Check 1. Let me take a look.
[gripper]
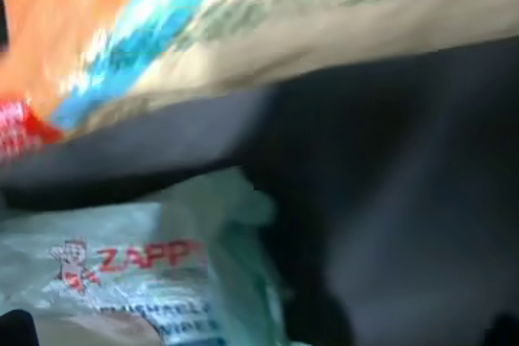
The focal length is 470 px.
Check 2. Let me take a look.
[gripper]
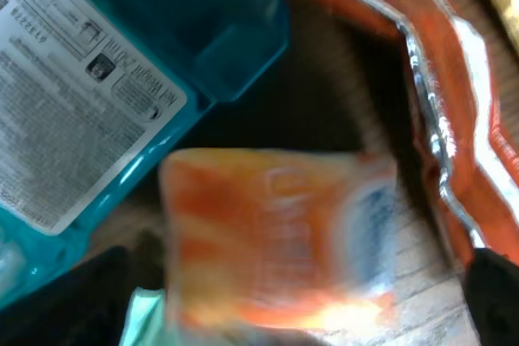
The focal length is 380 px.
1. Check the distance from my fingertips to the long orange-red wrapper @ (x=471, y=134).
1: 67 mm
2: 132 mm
1
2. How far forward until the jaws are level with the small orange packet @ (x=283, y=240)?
14 mm
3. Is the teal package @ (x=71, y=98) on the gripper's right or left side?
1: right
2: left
2
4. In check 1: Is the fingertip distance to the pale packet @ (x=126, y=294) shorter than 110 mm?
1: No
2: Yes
2
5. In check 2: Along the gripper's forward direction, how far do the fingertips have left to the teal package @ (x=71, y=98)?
25 mm
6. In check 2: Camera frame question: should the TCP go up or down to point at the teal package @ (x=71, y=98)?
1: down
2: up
2
